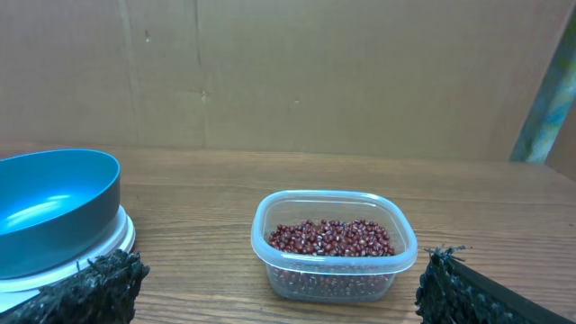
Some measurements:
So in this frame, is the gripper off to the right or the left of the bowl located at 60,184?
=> right
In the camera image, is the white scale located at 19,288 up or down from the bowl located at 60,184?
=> down
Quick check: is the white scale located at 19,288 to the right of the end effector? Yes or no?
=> no
